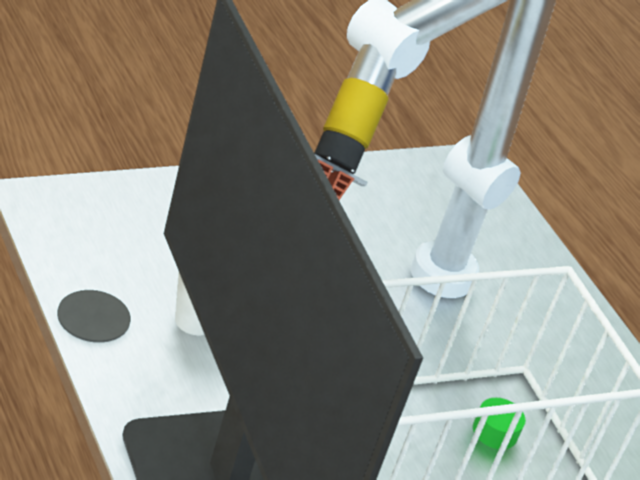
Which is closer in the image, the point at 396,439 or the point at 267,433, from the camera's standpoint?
the point at 267,433

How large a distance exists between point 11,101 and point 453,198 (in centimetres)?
184.5

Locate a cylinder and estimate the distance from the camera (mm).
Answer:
[498, 425], 2007 mm

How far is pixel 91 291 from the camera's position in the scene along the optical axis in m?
2.06

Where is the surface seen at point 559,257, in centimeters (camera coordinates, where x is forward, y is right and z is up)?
(236.5, 35.6, -2.6)

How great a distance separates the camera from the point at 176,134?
380.1 centimetres

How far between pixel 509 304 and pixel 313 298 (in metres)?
0.76

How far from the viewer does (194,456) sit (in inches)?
73.78

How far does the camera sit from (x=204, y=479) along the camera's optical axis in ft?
6.07

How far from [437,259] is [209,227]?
50.2 centimetres

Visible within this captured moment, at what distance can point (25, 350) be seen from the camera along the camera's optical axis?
10.276 feet

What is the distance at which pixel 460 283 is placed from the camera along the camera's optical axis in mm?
2210

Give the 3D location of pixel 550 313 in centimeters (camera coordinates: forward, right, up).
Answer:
(207.5, 30.0, -9.6)

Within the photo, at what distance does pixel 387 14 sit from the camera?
6.405ft

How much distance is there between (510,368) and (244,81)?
65.0 centimetres

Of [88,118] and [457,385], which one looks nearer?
[457,385]

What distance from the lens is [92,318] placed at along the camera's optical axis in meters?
2.02

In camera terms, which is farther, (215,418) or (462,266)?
(462,266)
